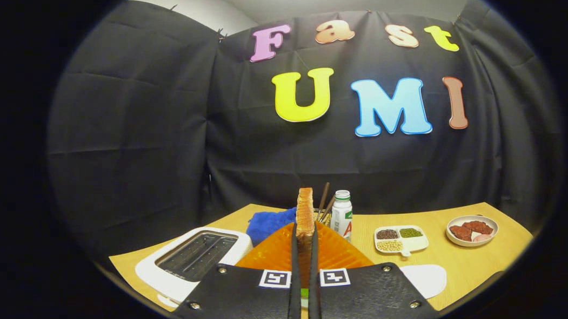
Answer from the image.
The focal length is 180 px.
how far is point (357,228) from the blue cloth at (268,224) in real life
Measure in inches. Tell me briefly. Just about 11.9 inches.
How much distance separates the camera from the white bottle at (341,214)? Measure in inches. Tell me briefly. About 15.8 inches.
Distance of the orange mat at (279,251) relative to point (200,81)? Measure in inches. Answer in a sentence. I get 48.5 inches.
